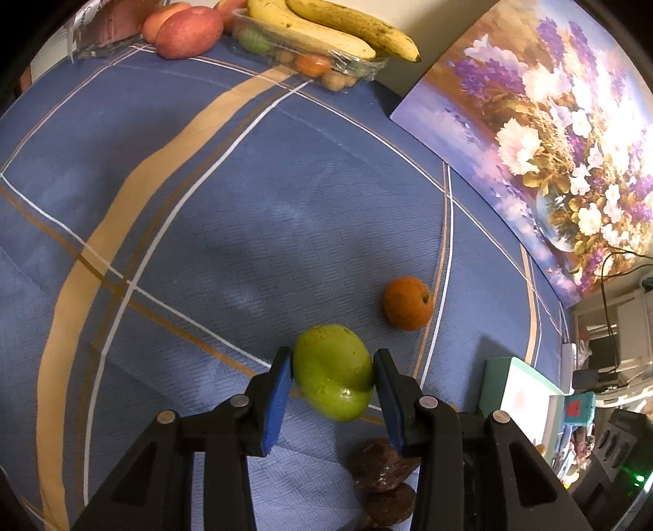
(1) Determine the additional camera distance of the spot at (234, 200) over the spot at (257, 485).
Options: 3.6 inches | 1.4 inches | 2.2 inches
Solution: 1.4 inches
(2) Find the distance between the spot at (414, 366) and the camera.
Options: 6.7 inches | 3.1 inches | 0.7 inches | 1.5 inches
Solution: 6.7 inches
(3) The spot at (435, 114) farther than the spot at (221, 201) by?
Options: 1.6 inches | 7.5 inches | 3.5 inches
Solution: 3.5 inches
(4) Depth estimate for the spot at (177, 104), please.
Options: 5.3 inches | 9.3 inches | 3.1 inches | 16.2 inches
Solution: 5.3 inches
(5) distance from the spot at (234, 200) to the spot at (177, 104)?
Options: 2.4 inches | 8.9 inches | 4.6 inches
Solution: 4.6 inches
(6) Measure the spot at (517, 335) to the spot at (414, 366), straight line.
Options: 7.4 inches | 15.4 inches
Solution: 7.4 inches
